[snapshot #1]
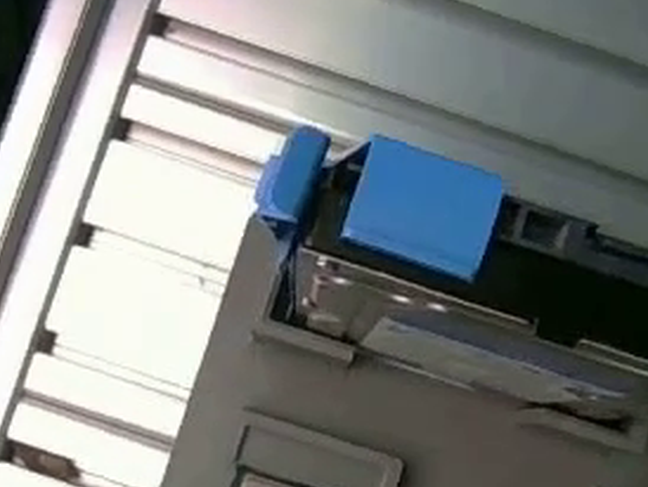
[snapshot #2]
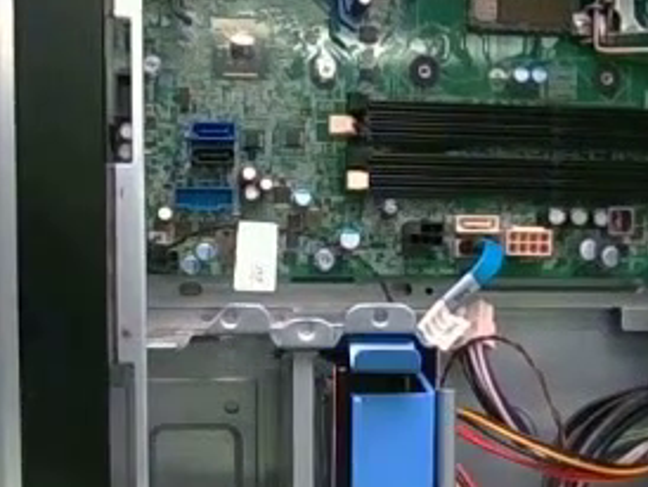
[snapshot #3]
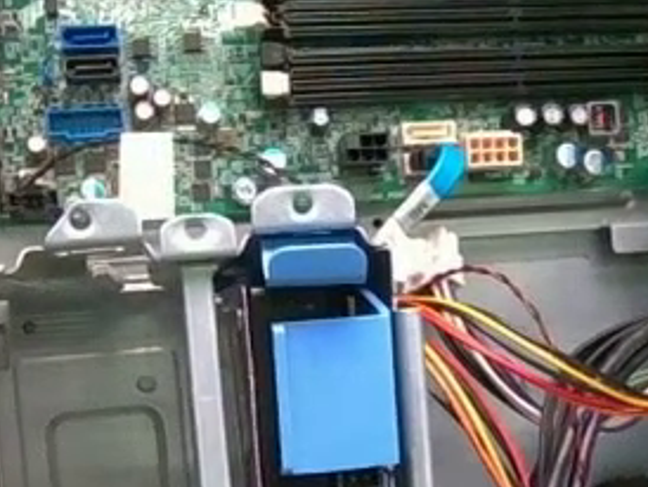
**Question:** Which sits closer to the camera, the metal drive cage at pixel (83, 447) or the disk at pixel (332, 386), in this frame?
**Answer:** The disk.

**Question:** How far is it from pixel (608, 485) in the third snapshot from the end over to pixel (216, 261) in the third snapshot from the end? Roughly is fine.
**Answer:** About 16 centimetres.

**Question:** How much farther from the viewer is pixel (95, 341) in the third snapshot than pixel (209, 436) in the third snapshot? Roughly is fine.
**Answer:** About 15 centimetres.

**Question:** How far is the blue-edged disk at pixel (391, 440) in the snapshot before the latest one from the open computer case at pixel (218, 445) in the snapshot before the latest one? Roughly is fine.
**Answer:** About 16 centimetres.

